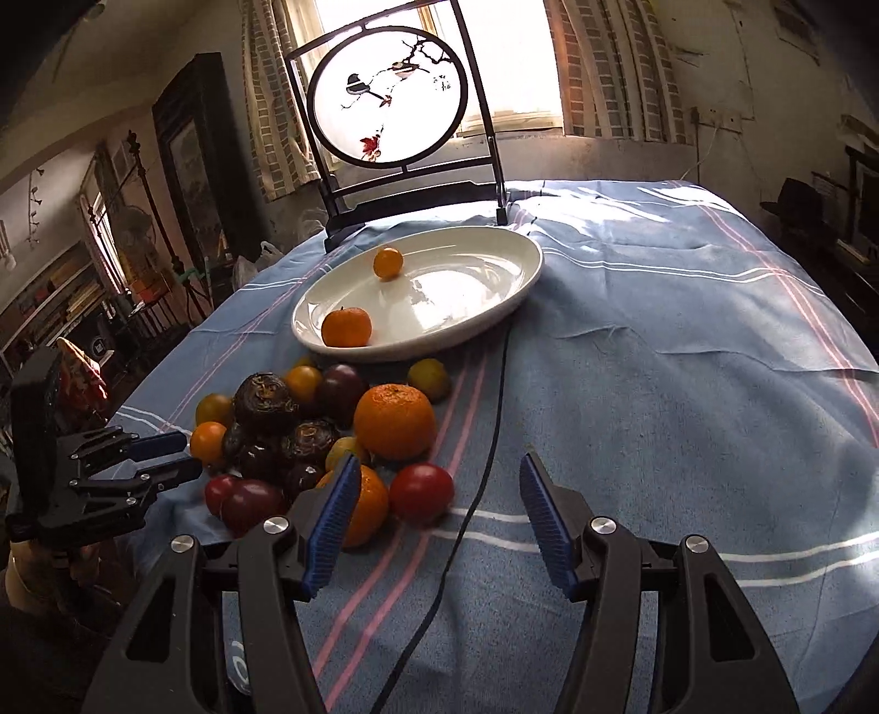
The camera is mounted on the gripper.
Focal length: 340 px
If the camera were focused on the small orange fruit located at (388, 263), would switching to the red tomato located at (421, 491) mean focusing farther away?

no

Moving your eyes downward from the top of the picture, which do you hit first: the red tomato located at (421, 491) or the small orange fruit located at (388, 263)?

the small orange fruit

